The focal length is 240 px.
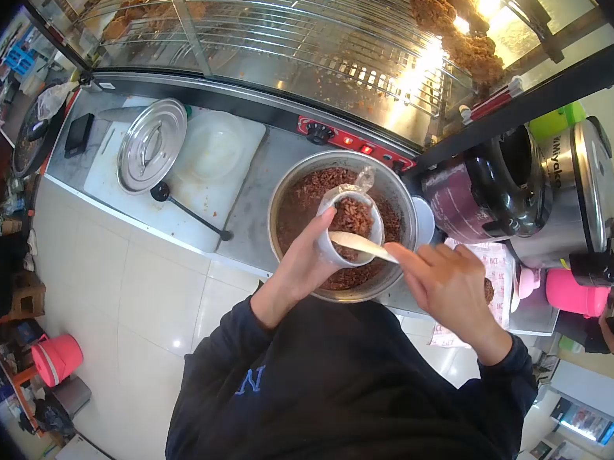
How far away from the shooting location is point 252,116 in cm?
46.7

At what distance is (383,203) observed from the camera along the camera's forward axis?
1.380 ft

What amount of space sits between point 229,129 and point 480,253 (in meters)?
0.665

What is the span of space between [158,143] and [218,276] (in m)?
0.970

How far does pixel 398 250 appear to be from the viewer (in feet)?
0.829

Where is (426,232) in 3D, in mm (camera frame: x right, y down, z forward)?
(251, 5, 468)

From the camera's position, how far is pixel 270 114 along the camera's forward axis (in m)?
0.469

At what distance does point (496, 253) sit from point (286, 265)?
1.869ft

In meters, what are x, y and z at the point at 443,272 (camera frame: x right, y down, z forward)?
(0.134, 0.042, 0.208)

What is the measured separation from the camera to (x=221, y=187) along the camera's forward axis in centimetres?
45.3

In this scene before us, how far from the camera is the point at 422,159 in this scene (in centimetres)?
40.2

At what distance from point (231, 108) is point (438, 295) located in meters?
0.509

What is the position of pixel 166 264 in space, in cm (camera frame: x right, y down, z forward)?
(-82.1, 19.7, 122.7)

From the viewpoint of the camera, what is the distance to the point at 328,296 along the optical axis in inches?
13.18

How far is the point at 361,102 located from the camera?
0.380 meters

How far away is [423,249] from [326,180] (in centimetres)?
23.0

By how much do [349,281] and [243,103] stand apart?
422 mm

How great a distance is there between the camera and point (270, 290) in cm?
29.5
